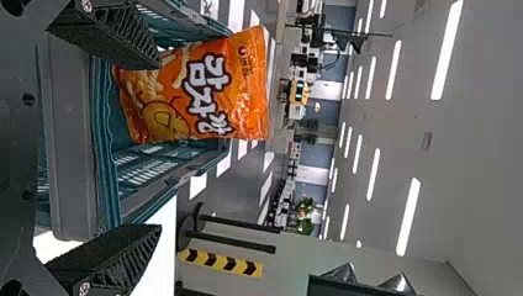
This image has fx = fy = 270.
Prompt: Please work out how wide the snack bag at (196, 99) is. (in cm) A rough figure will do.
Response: 13 cm

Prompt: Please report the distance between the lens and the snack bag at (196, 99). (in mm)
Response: 383 mm

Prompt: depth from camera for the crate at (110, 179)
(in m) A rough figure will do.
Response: 0.19 m

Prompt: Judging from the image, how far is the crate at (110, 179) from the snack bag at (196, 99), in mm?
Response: 212 mm

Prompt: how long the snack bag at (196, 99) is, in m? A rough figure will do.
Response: 0.23 m

